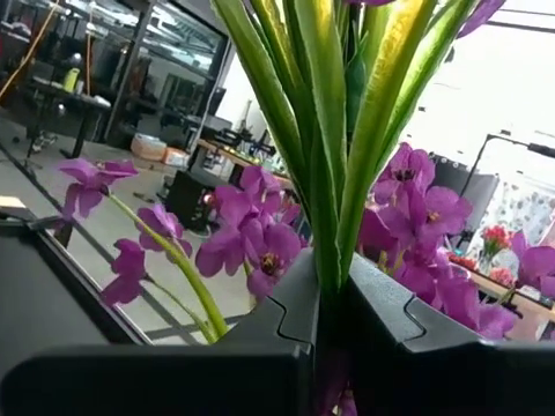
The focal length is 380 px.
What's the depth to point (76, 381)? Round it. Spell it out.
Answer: four centimetres
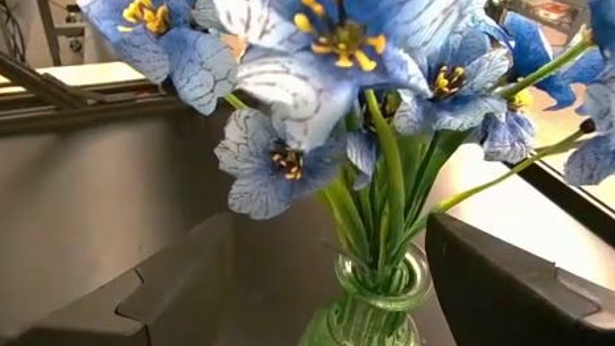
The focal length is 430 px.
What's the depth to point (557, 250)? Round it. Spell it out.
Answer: forty-four centimetres
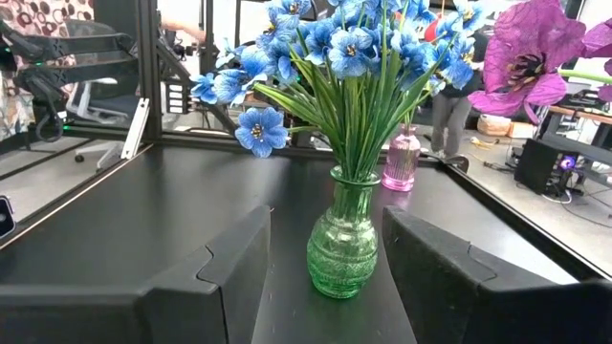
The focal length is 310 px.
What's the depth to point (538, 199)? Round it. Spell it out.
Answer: two hundred ninety-five centimetres
